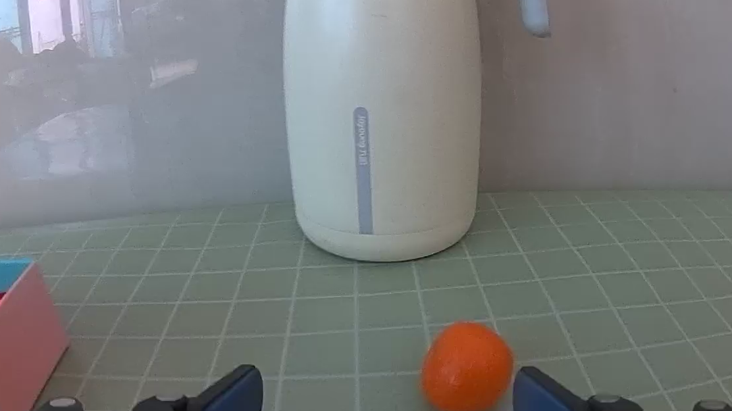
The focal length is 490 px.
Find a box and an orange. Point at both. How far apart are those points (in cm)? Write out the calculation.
Box: pixel (12, 352), depth: about 18.4 cm
Orange: pixel (465, 375), depth: about 18.9 cm
Difference in the image plane: about 21.5 cm
Depth difference = 18.9 - 18.4 = 0.5 cm
Total distance = sqrt(difference in the image plane^2 + depth difference^2) = sqrt(21.5^2 + 0.5^2) = 21.5 cm
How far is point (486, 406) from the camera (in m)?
0.20
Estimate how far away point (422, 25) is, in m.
0.25
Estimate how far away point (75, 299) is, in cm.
28.1
